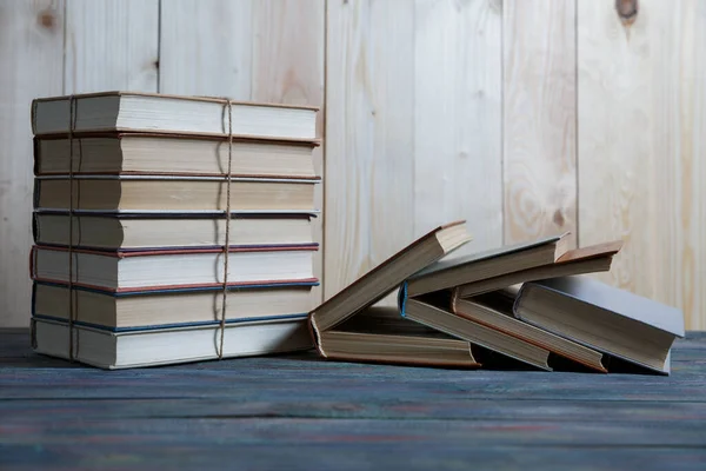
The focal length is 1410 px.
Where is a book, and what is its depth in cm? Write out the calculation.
Location: (171, 229)
Opposite edges: (34, 236), (317, 212)
Size in pixels = sqrt((317 - 34)^2 + (236 - 212)^2) = 284 px
Real size: about 23.0 cm
Depth = focal length * real size / size in pixels = 1410 * 23.0 / 284 = 114.2 cm
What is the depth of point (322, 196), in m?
1.44
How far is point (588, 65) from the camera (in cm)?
147.4
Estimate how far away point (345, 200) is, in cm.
144.8
